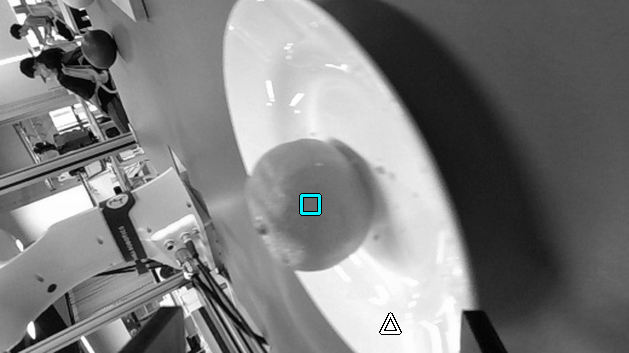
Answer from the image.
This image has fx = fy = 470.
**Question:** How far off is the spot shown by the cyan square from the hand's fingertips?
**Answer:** about 83 mm

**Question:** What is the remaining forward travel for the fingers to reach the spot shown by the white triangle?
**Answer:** about 92 mm

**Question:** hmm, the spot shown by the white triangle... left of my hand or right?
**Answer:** right

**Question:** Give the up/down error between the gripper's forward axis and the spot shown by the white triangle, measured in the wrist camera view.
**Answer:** down: 48 mm

